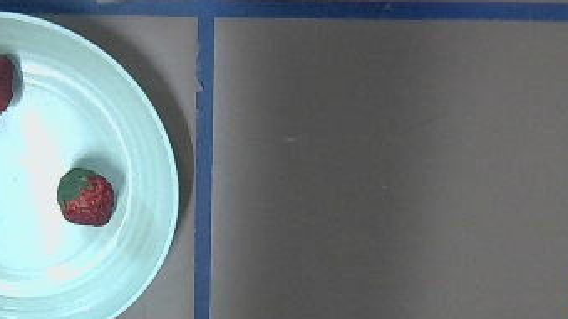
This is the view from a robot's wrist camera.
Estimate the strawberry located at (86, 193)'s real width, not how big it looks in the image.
31 millimetres
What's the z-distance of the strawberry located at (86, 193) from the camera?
432 millimetres
